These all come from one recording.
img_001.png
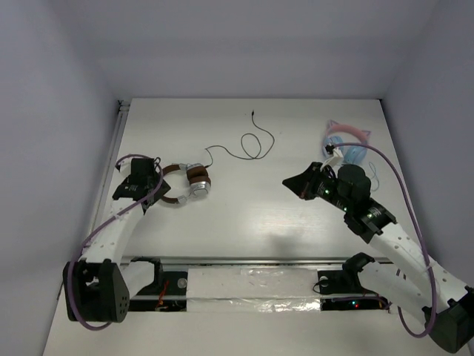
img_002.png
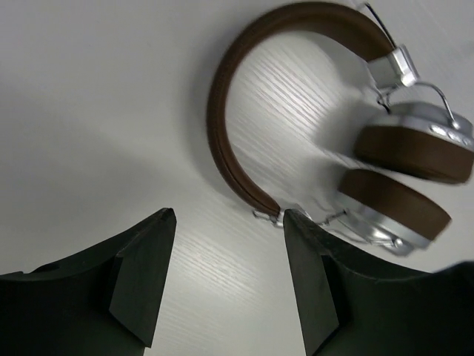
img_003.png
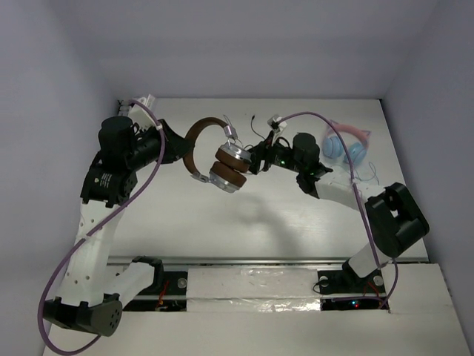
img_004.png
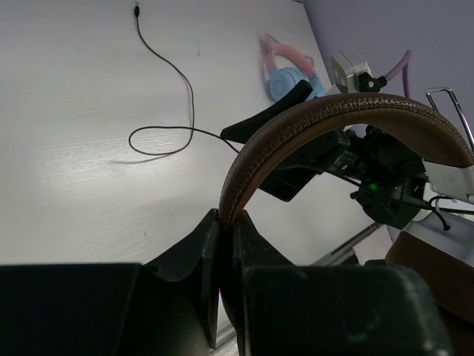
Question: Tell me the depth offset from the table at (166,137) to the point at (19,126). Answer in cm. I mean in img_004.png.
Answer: -12.6 centimeters

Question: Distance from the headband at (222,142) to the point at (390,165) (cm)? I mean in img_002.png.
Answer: 11.7 centimeters

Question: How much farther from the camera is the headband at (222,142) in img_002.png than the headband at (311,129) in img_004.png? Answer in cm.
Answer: 7.3 centimeters

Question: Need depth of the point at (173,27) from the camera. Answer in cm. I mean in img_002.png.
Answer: 19.2 centimeters

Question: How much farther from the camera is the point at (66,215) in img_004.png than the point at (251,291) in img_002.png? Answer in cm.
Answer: 13.4 centimeters

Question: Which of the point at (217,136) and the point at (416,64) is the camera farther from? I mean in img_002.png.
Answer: the point at (416,64)

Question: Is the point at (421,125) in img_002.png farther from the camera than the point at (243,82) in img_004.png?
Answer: no

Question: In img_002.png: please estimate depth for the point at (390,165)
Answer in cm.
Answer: 20.1 centimeters

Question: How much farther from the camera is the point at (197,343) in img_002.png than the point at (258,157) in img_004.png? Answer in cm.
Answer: 14.2 centimeters

